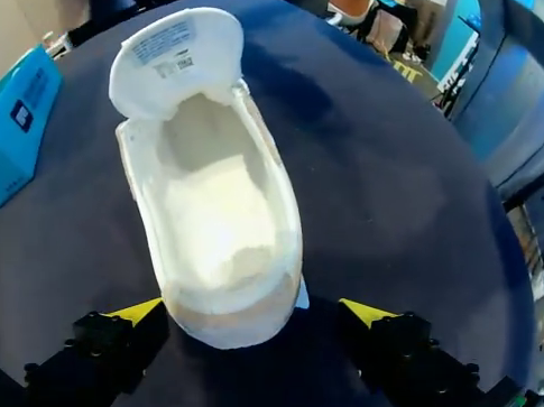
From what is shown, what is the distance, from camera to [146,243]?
19.9 cm

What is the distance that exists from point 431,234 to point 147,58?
0.28 metres

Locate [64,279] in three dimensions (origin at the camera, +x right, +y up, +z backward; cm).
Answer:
(-22.6, -8.2, -17.5)

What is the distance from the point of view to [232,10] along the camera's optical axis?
45.4 centimetres

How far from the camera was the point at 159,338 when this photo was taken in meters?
0.09

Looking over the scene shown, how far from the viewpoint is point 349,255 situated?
0.20 meters

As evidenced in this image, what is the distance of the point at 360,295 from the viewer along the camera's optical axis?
18.3 cm

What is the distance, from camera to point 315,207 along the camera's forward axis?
0.22 meters

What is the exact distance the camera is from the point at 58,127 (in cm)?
28.0

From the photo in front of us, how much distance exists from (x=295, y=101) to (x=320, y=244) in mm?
182

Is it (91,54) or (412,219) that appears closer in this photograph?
(412,219)

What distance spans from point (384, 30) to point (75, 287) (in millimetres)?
2524

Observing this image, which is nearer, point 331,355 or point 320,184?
point 331,355

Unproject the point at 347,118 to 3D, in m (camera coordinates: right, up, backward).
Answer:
(0.093, 0.105, -0.269)

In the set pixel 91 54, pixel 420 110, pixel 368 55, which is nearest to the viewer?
pixel 420 110

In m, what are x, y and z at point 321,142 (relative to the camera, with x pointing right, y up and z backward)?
(0.054, 0.066, -0.250)

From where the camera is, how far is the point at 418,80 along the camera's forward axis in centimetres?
162.2

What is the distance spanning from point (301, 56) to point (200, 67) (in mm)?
274

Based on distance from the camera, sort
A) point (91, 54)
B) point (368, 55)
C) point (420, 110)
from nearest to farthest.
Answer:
point (420, 110)
point (368, 55)
point (91, 54)

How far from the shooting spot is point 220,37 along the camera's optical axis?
10.2cm

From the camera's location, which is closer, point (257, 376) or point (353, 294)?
point (257, 376)

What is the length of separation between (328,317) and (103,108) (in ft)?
1.38

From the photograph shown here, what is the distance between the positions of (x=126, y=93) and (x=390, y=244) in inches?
9.26
